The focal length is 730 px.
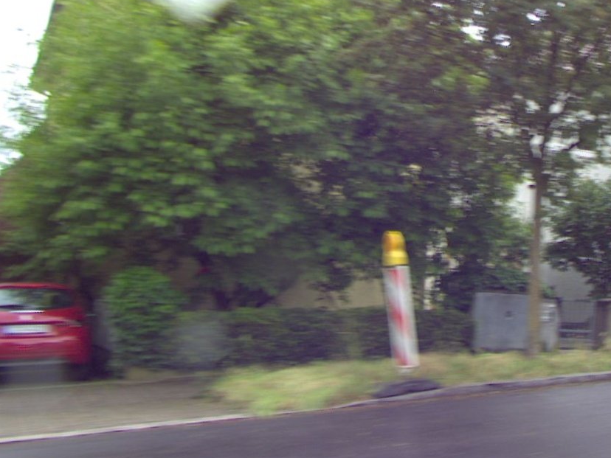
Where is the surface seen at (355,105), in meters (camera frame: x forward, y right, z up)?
(11.65, 0.82, 1.90)

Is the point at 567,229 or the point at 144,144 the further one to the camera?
the point at 567,229

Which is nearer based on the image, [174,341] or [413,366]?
[413,366]

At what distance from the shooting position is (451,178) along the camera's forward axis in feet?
41.2

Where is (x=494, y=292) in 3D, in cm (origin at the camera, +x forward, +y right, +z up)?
(1309, 350, -112)

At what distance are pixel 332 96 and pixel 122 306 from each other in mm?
4324

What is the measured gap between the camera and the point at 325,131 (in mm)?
11200

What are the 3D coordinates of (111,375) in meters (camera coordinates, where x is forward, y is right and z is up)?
(10.98, -2.76, -2.04)

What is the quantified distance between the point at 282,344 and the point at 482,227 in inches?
164

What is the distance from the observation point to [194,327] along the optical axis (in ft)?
36.1

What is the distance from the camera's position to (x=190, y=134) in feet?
34.9

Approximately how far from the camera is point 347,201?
454 inches

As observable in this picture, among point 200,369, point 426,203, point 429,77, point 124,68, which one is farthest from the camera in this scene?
point 426,203

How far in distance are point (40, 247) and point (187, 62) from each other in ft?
13.4

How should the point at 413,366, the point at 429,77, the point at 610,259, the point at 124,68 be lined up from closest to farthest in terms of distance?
the point at 413,366 → the point at 124,68 → the point at 429,77 → the point at 610,259

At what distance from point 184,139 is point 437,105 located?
12.5ft

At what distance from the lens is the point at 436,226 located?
531 inches

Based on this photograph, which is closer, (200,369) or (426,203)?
(200,369)

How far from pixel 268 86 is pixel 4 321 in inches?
188

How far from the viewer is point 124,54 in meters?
10.6

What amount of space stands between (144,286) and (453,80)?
5487 mm

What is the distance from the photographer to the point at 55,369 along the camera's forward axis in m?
13.1

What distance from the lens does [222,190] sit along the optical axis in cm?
1091
